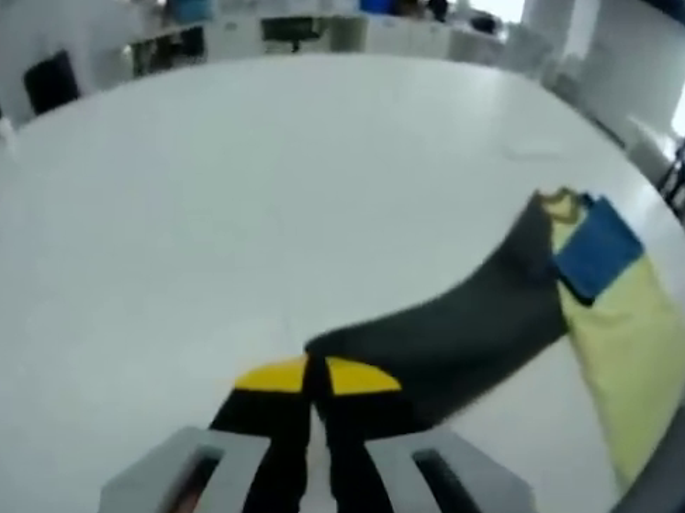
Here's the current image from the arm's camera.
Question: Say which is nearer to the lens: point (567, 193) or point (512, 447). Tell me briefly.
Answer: Going with point (512, 447).

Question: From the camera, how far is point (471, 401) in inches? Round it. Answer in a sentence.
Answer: Point (471, 401) sits about 9 inches away.

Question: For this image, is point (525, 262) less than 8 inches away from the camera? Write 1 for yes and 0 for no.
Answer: 0

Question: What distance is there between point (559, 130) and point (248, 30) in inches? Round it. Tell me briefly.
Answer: Just about 77 inches.

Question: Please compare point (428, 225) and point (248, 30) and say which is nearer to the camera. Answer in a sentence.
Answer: Point (428, 225) is closer.

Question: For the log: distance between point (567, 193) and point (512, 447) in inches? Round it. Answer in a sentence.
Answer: My estimate is 17 inches.

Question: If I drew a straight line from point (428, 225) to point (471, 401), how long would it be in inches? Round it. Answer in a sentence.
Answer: It's about 8 inches.

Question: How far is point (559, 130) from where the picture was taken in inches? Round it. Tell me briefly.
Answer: Approximately 25 inches.

